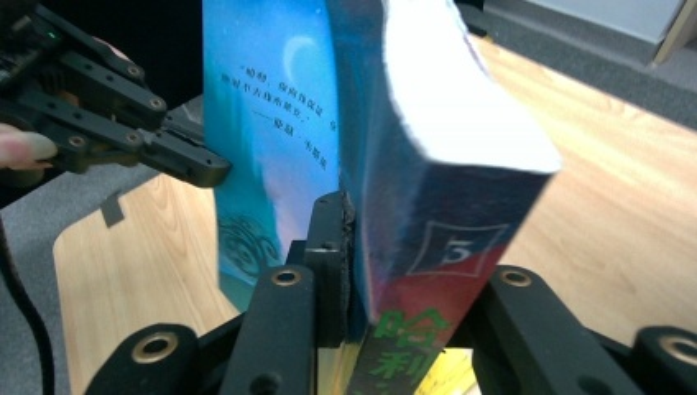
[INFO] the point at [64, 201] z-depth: 53.8 inches
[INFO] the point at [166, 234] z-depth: 15.2 inches
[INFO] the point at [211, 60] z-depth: 6.8 inches
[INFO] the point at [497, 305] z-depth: 2.6 inches
